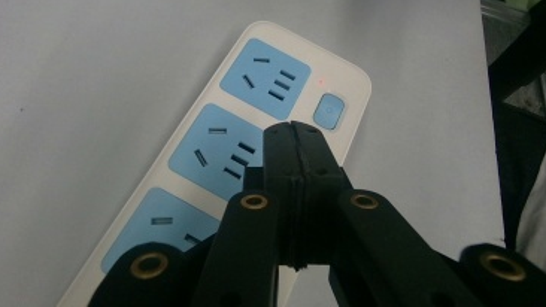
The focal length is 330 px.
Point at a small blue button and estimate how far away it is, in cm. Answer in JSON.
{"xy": [330, 106], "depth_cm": 15.1}
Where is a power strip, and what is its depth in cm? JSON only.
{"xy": [279, 81], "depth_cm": 15.2}
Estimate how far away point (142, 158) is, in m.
0.158
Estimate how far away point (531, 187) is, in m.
0.292
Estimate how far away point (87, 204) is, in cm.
14.7
